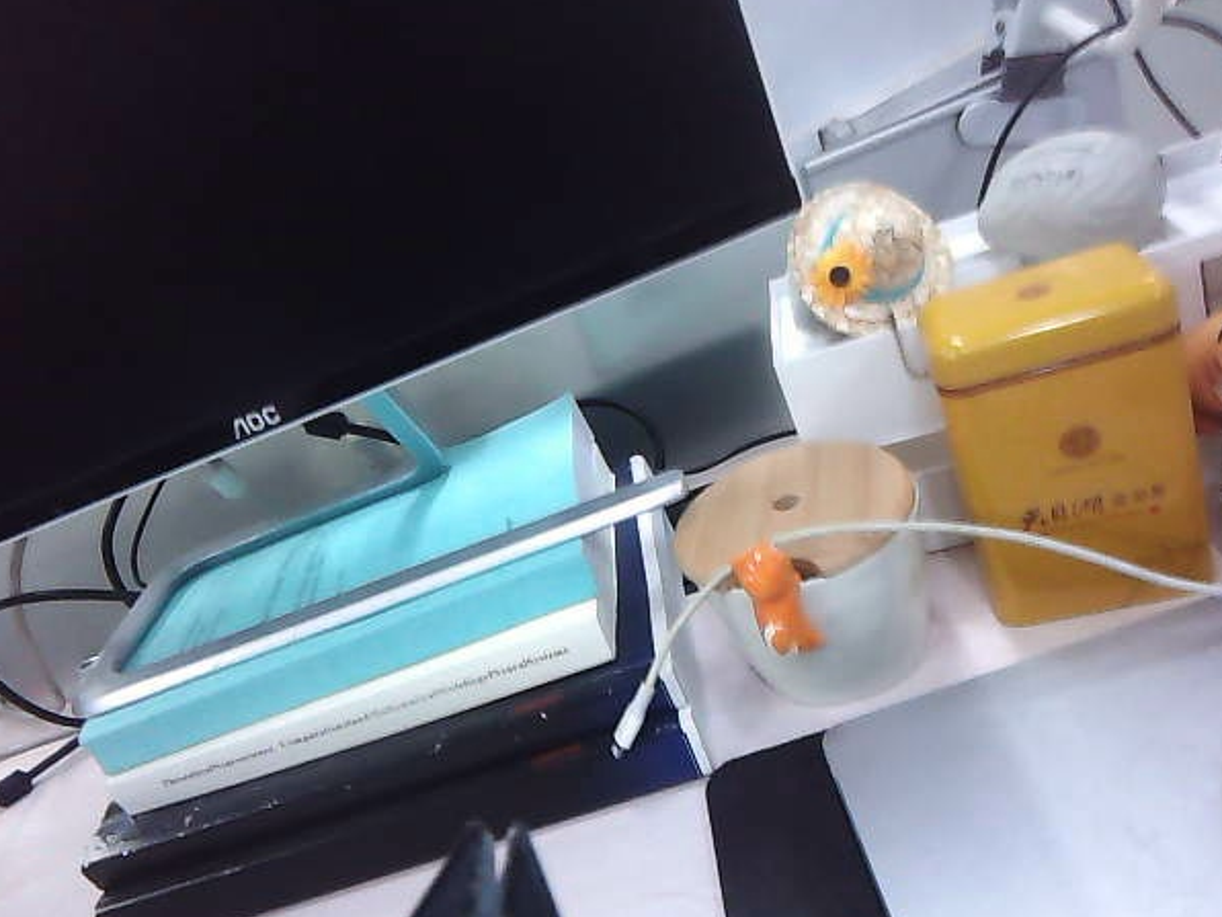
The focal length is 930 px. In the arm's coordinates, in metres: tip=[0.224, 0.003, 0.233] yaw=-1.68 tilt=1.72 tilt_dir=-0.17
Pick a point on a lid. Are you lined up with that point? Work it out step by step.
Lid: at (1079, 306)
Spot straight below the gripper: below the picture
Error right in the picture ≈ 0.166 m
Error up in the picture ≈ 0.271 m
Picture right, in the arm's axes = (cos(yaw), sin(yaw)) = (cos(-1.68), sin(-1.68)) = (-0.109, -0.994)
Picture up, in the arm's axes = (-sin(yaw), cos(yaw)) = (0.994, -0.109)
Move = error right × picture right + error up × picture up = 0.166 × (-0.109, -0.994) + 0.271 × (0.994, -0.109) = (0.251, -0.195) m
New position = tip + move = (0.224, 0.003) + (0.251, -0.195) = (0.475, -0.192) m
Distance to move = √(0.251² + (-0.195)²) = 0.318 m
Lined up (within 0.02 m)? 0.318 ≥ 0.02, so no
